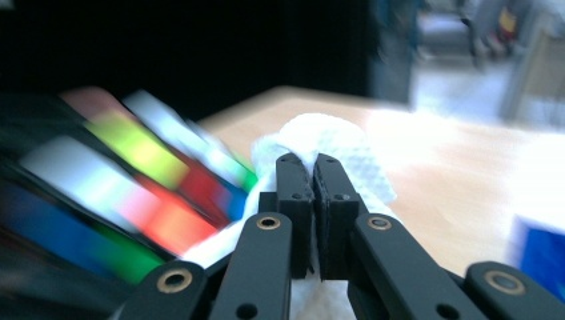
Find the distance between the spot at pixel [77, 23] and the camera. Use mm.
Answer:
876
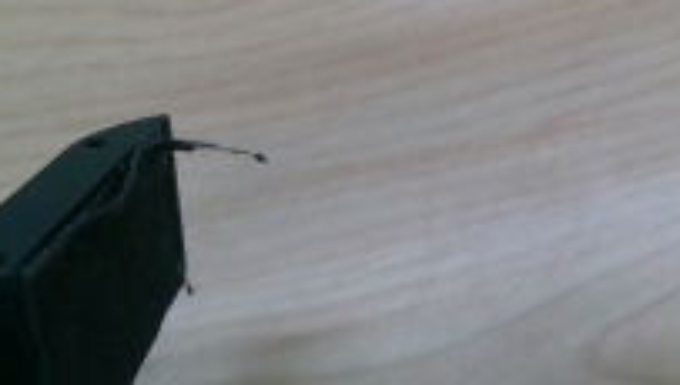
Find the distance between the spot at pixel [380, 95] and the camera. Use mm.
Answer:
146
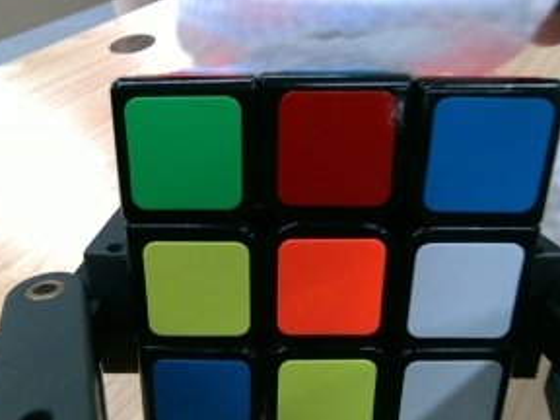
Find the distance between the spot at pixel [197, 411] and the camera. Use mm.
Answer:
75
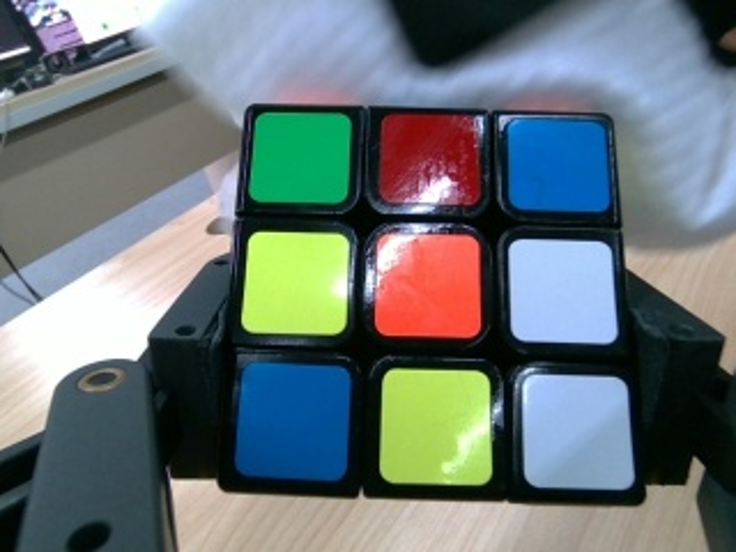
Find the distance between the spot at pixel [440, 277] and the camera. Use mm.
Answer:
78
